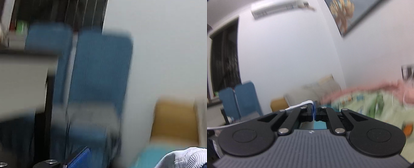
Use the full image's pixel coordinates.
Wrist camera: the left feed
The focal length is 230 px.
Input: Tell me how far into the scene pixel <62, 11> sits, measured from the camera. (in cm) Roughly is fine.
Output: 165cm
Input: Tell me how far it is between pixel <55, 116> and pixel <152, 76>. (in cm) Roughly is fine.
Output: 59cm
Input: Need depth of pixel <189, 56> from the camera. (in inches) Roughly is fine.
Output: 48in
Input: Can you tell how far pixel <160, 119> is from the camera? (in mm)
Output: 1148mm
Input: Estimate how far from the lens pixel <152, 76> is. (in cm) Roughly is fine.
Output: 130cm
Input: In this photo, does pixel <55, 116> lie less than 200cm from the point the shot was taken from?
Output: yes
